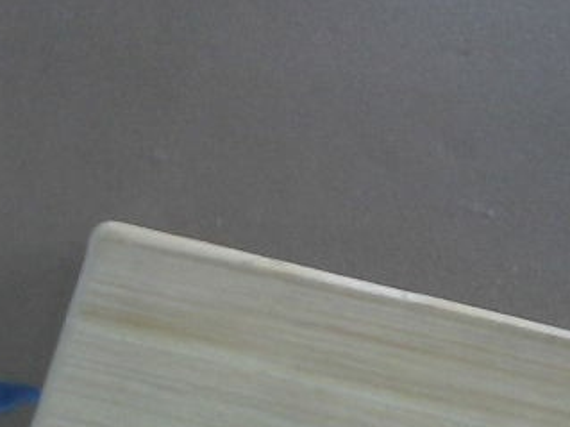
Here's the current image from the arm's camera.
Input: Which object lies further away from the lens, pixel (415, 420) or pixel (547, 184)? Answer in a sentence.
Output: Comparing pixel (547, 184) and pixel (415, 420), the more distant object is pixel (547, 184).
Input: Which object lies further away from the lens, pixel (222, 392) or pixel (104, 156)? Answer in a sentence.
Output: Comparing pixel (104, 156) and pixel (222, 392), the more distant object is pixel (104, 156).
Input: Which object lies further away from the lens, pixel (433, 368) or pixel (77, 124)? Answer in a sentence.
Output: Comparing pixel (77, 124) and pixel (433, 368), the more distant object is pixel (77, 124).
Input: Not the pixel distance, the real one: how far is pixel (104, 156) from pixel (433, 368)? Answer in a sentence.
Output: From pixel (104, 156) to pixel (433, 368) it is 3.4 inches.
